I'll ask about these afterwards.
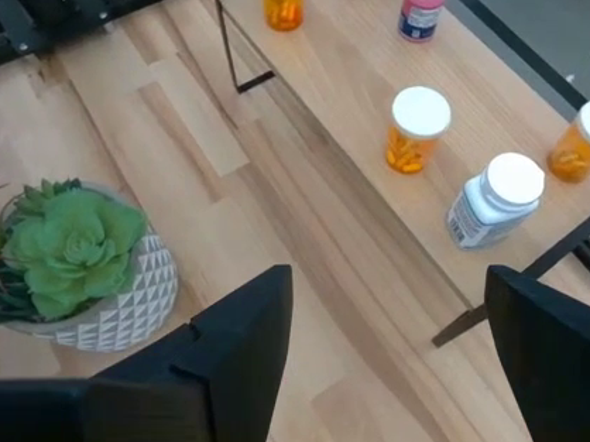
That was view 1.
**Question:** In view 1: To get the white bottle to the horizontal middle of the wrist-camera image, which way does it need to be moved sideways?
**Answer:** Left

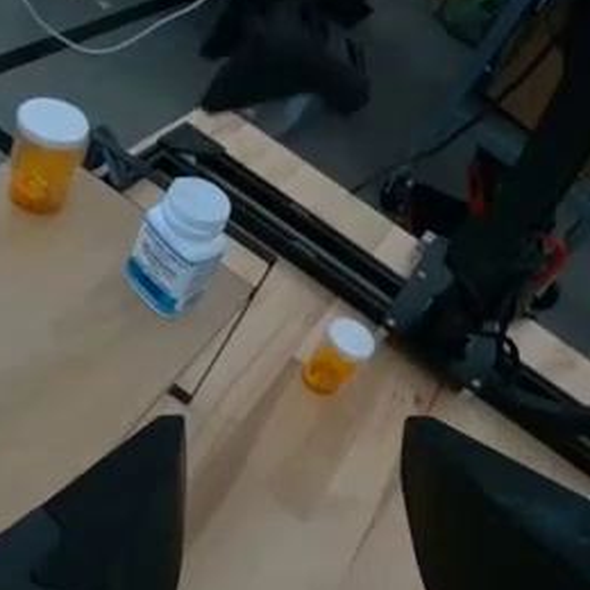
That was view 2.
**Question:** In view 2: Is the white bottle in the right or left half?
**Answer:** Left

